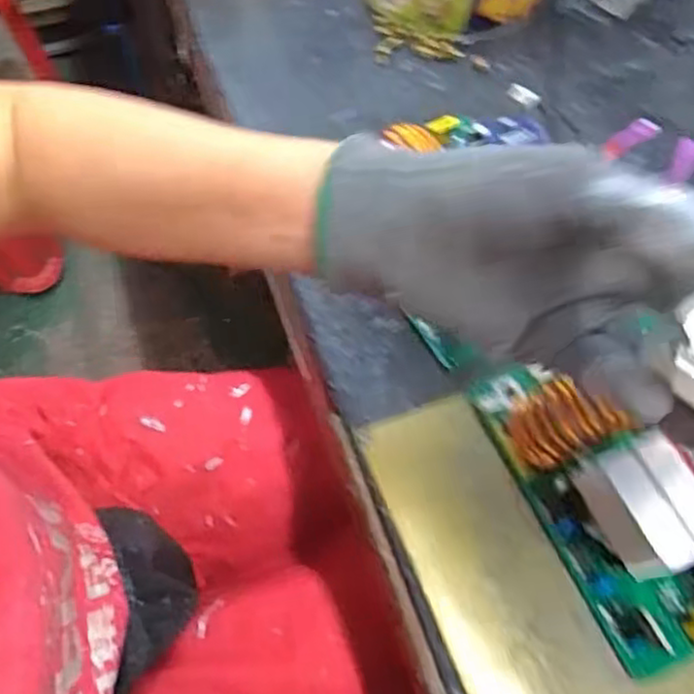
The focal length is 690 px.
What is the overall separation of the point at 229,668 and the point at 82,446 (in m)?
0.174

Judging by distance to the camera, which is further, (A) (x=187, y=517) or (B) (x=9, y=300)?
(B) (x=9, y=300)

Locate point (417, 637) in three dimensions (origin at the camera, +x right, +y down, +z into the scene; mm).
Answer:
(32, 137, 350)

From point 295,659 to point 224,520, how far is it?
0.100 meters

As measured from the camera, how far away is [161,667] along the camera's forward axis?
0.448 m

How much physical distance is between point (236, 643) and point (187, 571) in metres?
0.058

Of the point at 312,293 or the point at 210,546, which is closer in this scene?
the point at 312,293

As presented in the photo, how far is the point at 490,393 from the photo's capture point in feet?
1.258

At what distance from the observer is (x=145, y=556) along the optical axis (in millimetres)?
463

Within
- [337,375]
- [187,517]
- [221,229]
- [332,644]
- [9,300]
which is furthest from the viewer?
[9,300]

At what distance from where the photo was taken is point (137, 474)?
0.476m

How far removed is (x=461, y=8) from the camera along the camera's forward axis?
1.606 ft

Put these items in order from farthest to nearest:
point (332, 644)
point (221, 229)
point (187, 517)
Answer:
1. point (187, 517)
2. point (332, 644)
3. point (221, 229)

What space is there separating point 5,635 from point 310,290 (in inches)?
9.33

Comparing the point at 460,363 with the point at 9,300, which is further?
the point at 9,300

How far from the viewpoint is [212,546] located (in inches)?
19.45

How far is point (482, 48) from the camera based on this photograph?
0.514m

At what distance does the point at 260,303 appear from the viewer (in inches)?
48.88

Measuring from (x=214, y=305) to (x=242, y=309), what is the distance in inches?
2.00

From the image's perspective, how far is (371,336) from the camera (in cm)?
40.8

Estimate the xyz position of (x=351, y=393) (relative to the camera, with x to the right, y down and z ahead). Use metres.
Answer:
(0.002, 0.025, 0.392)

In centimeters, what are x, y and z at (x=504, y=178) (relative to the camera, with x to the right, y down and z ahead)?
(4.8, -5.3, 21.5)

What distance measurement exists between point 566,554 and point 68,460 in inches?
12.56
